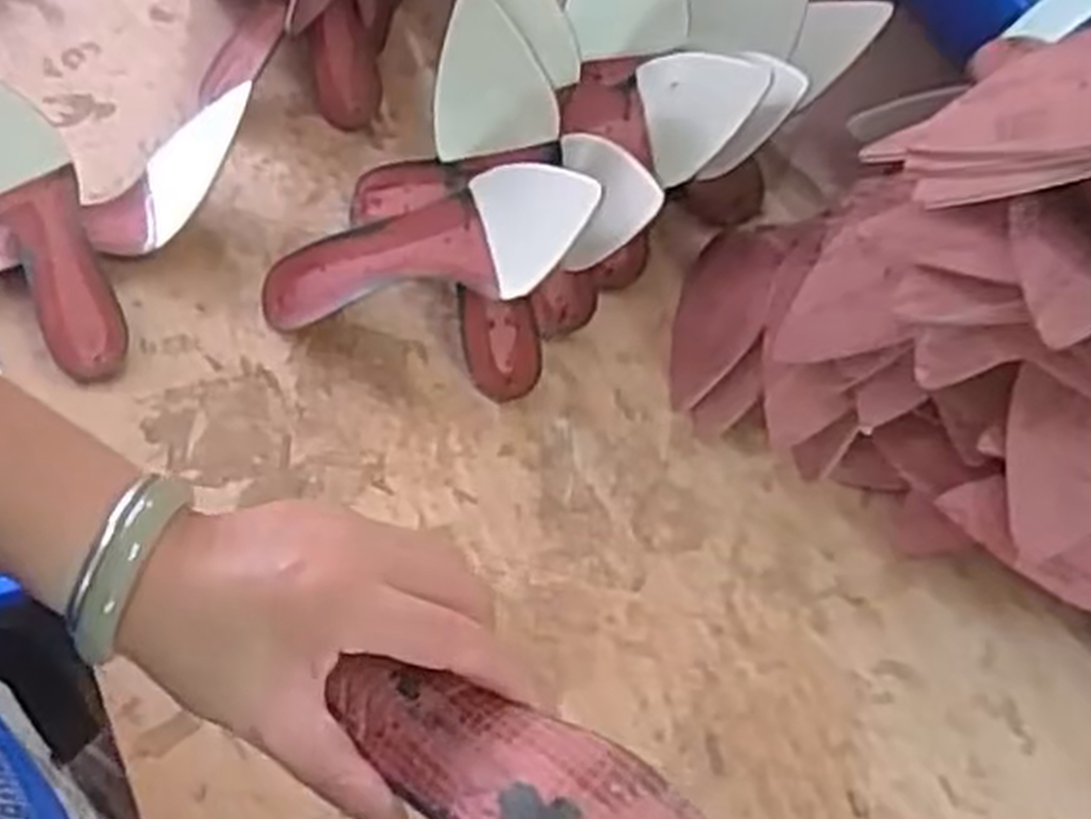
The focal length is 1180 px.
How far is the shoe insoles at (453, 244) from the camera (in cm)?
75.3
